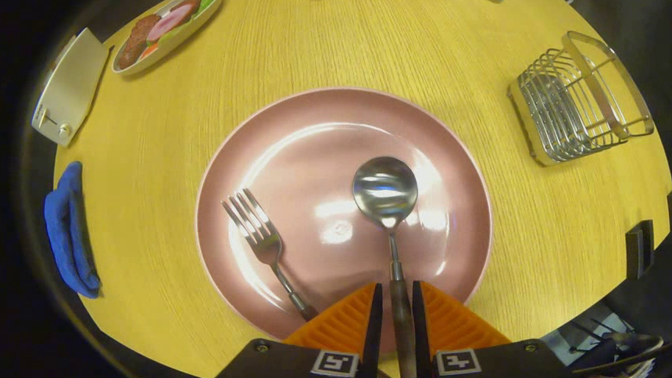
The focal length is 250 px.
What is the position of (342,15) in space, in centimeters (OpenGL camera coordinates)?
(-0.9, 21.9, -21.6)

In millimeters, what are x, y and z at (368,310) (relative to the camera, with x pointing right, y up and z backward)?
(12, -71, -114)

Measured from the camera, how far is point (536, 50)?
0.190m

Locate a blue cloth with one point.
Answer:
[70, 230]

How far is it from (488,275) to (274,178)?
7.22 inches

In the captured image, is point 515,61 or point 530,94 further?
point 515,61

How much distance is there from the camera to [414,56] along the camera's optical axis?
200 millimetres

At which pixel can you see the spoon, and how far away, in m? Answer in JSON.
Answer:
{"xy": [386, 196], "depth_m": 0.164}

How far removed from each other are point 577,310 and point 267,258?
0.301 m

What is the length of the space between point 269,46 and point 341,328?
27.5 cm

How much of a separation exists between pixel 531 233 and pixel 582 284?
0.106 metres

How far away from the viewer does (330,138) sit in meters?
0.178

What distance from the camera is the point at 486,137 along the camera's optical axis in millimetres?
180

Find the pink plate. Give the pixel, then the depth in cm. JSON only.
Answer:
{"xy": [441, 130], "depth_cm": 15.6}

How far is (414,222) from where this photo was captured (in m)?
0.166

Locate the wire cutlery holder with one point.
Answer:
(578, 101)

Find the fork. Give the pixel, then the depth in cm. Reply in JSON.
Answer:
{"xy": [262, 239], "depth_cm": 17.0}

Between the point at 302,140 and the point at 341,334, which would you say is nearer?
the point at 341,334

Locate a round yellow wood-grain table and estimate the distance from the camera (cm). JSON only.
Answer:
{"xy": [402, 27], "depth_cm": 20.8}

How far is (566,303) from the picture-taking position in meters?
0.139

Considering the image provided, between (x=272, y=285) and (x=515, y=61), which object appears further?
(x=515, y=61)

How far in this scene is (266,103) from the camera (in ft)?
0.661

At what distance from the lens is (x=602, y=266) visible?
5.38 inches
